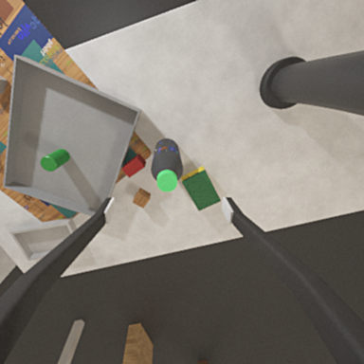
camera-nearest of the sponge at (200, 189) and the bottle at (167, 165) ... the bottle
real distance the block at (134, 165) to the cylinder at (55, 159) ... 0.156 m
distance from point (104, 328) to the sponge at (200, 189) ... 2.653 m
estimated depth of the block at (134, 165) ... 0.407 m
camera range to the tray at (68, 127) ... 0.394 m
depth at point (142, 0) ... 1.023 m
